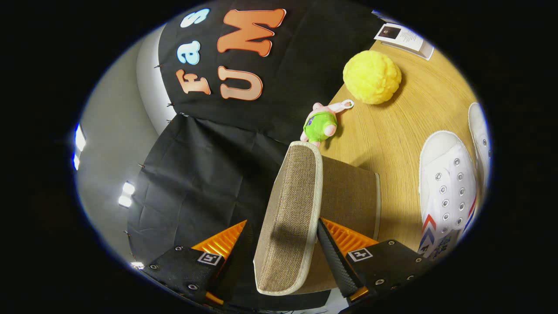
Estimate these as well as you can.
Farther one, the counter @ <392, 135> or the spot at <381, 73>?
counter @ <392, 135>
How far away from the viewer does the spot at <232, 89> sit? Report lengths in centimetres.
81.3
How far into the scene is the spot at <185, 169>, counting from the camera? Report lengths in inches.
36.9
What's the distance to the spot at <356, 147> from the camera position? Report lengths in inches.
13.7
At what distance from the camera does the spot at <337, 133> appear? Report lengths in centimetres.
48.5
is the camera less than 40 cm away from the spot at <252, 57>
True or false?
False
